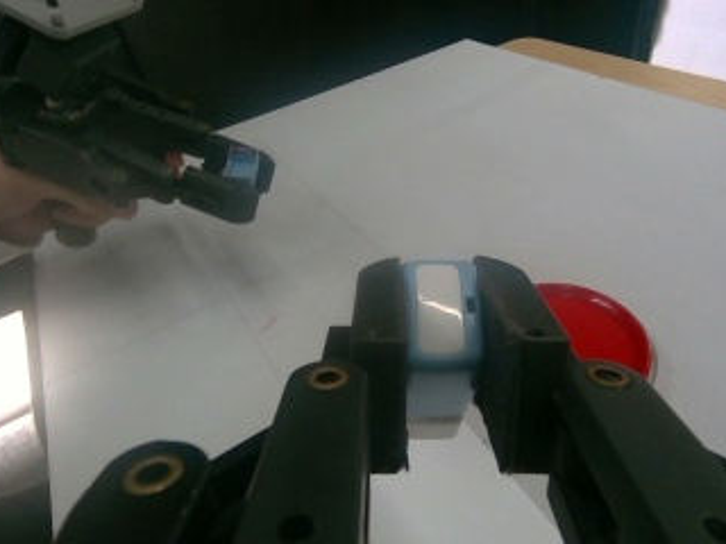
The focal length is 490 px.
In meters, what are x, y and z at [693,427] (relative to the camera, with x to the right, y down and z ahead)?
(0.133, 0.063, 0.189)

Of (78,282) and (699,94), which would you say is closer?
(78,282)

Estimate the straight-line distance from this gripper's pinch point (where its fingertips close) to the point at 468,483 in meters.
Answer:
0.11

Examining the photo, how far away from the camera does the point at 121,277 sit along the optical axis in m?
0.34

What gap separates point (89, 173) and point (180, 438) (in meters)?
0.13

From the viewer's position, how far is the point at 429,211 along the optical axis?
1.096 feet

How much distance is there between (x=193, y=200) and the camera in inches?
10.53

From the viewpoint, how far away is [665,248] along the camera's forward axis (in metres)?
0.27

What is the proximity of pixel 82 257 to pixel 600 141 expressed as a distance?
392mm

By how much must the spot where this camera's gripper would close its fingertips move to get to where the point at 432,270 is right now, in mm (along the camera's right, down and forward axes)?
(-3, -7, -17)

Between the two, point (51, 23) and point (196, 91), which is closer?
point (51, 23)

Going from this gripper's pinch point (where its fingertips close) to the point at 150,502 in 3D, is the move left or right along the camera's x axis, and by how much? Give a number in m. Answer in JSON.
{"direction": "left", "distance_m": 0.038}

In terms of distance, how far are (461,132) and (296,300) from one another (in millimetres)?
218

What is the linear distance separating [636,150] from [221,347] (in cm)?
31.3

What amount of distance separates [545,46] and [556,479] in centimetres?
61.8

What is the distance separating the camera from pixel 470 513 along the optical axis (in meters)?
0.18

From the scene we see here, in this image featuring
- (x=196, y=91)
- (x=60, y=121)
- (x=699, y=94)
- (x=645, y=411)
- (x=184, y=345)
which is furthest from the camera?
(x=196, y=91)

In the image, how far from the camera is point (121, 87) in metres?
0.28

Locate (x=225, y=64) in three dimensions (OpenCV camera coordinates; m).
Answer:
(-0.314, -0.478, 1.152)

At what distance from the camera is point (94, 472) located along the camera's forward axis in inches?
9.01

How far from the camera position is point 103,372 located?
27.5 centimetres

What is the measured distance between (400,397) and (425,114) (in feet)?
1.34

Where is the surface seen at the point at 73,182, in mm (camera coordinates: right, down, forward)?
(-142, -44, 252)

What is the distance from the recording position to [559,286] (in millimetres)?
239

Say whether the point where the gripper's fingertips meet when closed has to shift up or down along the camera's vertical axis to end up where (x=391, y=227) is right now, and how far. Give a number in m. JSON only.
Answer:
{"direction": "up", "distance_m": 0.036}

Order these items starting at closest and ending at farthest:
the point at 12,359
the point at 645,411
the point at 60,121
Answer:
the point at 645,411 → the point at 60,121 → the point at 12,359

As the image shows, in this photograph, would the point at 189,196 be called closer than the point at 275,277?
Yes
